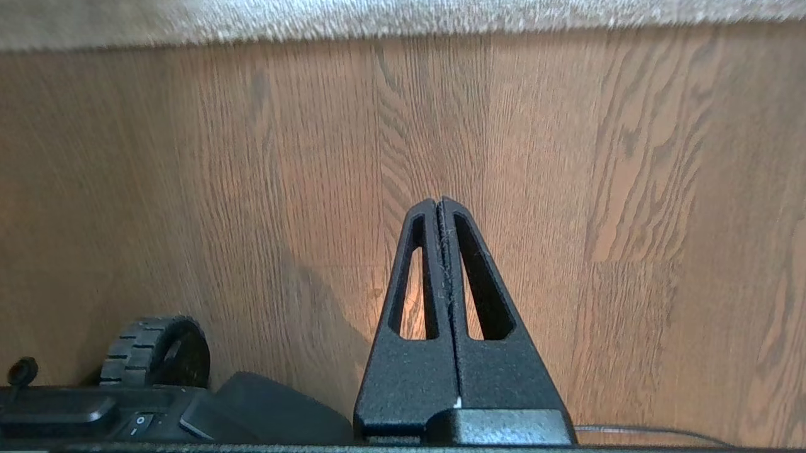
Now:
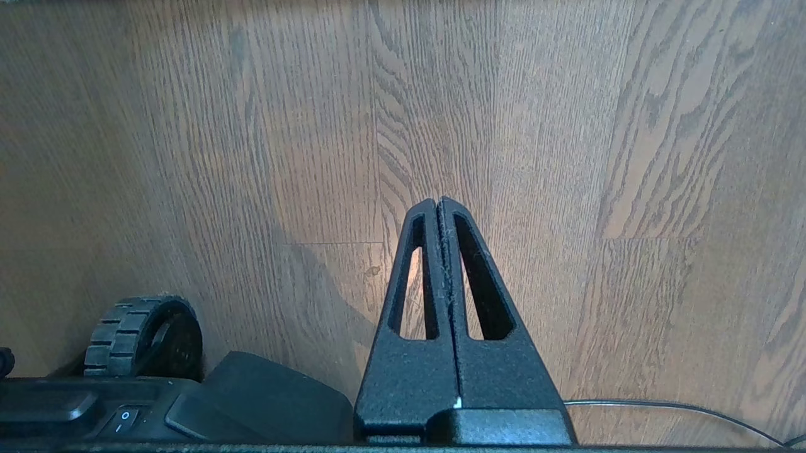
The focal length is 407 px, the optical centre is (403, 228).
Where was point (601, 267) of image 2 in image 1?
[591, 289]
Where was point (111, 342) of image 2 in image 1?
[126, 356]
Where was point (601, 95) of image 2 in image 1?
[581, 130]
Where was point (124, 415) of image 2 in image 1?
[140, 420]
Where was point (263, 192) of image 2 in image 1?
[275, 218]
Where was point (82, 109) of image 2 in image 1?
[117, 142]
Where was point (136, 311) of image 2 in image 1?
[151, 328]
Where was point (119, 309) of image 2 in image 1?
[136, 326]
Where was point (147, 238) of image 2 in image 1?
[164, 261]
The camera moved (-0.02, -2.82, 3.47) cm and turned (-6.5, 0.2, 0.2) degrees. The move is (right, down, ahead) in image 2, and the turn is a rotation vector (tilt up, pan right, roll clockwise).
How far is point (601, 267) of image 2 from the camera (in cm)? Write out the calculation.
Same point in image 1: (591, 289)
Lens distortion: small
Corrected for the turn = (591, 289) rotated by (6.5, -0.2, -0.2) degrees = (587, 242)
Parallax in y = 242 - 267 = -25 px
Pixels from centre = 242 - 228 = 14 px
Depth = (focal length * move down - pixels from centre * move ahead) / parallax = (407 * (-2.82) - 14 * 3.47) / (-25) = (-1147.74 - 48.58) / (-25) = -1196.32 / (-25) = 47.9 cm
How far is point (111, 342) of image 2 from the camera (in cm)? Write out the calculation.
Same point in image 1: (126, 356)
Lens distortion: small
Corrected for the turn = (126, 356) rotated by (6.5, -0.2, -0.2) degrees = (132, 308)
Parallax in y = 308 - 342 = -34 px
Pixels from centre = 308 - 228 = 80 px
Depth = (focal length * move down - pixels from centre * move ahead) / parallax = (407 * (-2.82) - 80 * 3.47) / (-34) = (-1147.74 - 277.6) / (-34) = -1425.34 / (-34) = 41.9 cm
